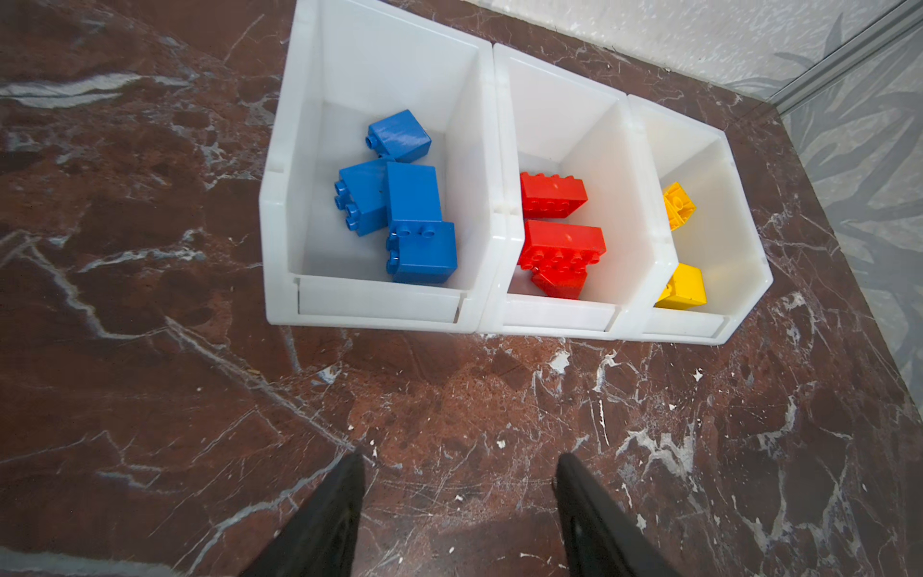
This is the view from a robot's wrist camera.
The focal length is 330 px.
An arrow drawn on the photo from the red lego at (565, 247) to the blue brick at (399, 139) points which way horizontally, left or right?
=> left
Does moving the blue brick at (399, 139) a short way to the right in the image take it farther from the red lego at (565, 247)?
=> no
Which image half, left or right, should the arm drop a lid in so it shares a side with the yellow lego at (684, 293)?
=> right
